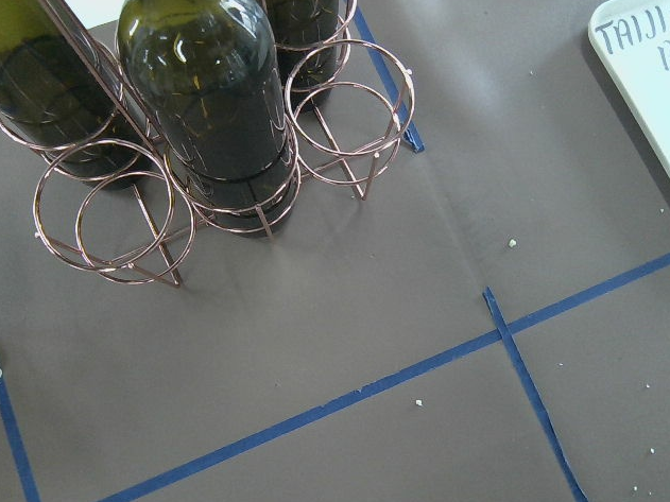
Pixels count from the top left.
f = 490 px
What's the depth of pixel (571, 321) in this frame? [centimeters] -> 42.9
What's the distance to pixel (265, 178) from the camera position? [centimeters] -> 32.8
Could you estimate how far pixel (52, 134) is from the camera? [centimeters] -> 33.5
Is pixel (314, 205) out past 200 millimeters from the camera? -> Yes.
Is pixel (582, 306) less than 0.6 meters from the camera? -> Yes.
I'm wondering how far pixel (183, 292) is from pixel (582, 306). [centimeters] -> 34.5
